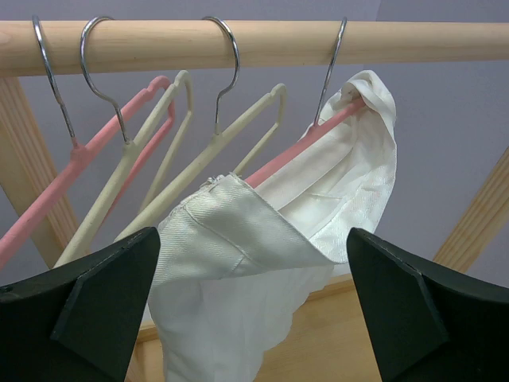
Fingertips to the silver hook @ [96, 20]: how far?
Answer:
Roughly 13.9 centimeters.
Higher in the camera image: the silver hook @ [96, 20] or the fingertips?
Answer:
The silver hook @ [96, 20].
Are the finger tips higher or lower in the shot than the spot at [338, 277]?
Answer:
Higher.
